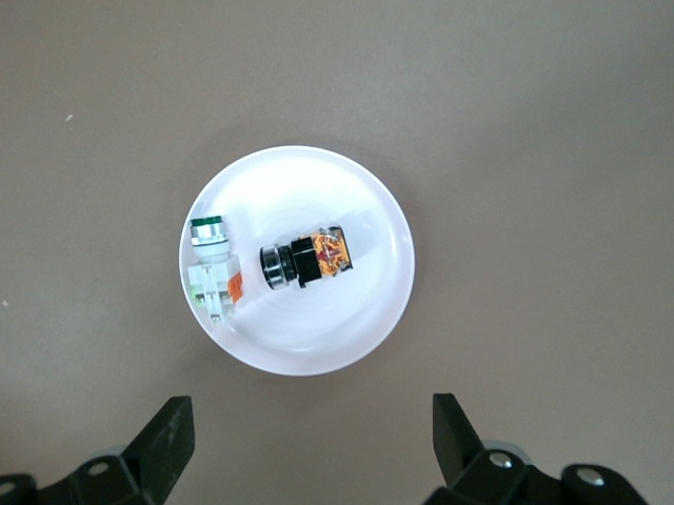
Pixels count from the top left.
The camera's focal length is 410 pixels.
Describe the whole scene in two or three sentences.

A round white plate sits on a plain brownish-grey surface, holding two small components. One is mostly white with a green top and an orange part, and the other is black with a silvery ring and an orange-patterned end. Two black gripper fingers reach in from the bottom corners.

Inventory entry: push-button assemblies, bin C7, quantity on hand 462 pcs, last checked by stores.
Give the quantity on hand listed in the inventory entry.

462 pcs

How much distance separates the camera from the green-and-white component at (x=214, y=268), in m?

0.305 meters

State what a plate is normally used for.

A plate is normally used for holding and serving food.

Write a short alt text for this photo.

Two small components rest on a round plate, with black gripper fingers at the bottom of the view.

